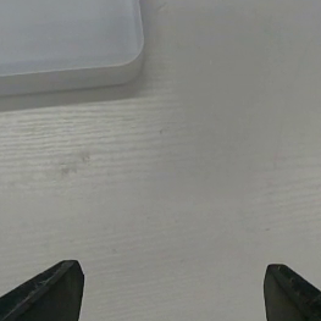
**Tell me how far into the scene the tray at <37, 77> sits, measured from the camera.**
295 millimetres

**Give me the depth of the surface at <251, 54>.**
330 millimetres

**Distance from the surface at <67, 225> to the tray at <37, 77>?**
92 millimetres

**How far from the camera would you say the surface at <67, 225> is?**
307 millimetres

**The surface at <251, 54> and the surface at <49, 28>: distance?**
134 millimetres

